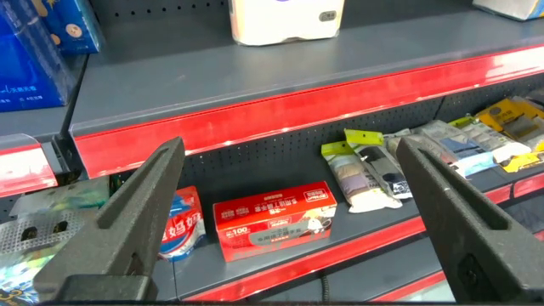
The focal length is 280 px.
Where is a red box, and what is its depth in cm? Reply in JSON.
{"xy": [270, 221], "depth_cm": 51.8}
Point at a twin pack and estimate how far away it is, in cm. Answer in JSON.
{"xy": [36, 77], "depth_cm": 25.0}
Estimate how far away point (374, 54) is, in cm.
34.5
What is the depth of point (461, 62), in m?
0.343
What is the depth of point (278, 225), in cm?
53.2
